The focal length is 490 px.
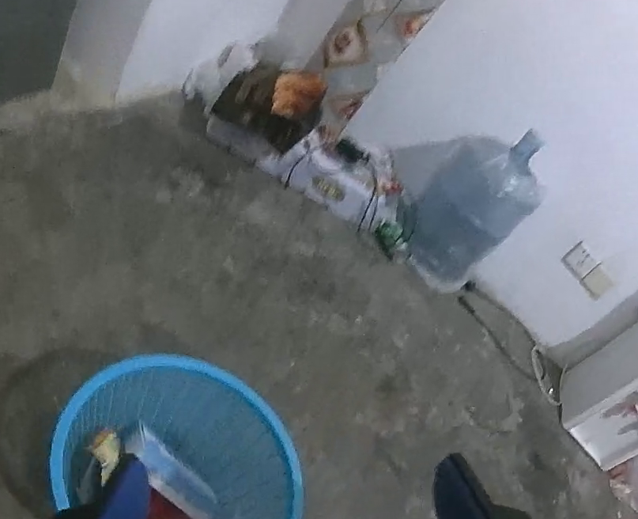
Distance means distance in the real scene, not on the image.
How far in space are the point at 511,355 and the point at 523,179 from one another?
507 mm

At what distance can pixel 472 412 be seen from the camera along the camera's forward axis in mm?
1053

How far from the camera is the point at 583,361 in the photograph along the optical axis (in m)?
1.39

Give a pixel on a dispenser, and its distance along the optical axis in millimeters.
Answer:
(618, 405), 1168 millimeters

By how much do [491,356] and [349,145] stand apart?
0.69 meters

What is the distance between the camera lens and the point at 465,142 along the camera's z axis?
1290mm

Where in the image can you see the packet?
(106,445)

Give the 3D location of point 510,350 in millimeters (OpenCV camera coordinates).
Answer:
(565, 250, 1343)

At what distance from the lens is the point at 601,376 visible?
4.157 feet

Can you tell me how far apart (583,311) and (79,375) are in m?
1.40

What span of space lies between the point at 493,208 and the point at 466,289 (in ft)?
1.03

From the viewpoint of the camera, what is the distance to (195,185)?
41.37 inches

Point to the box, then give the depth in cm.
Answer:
[167,468], 49.3 cm

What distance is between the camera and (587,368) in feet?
4.43

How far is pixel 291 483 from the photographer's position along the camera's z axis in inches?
17.81

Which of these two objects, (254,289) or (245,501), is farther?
(254,289)

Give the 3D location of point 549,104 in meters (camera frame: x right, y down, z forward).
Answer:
(0.626, -0.444, 1.192)

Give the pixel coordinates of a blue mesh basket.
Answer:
[278,445]

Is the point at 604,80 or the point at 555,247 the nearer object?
the point at 604,80

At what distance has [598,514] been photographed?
3.622 feet

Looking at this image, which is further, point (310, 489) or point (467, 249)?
point (467, 249)
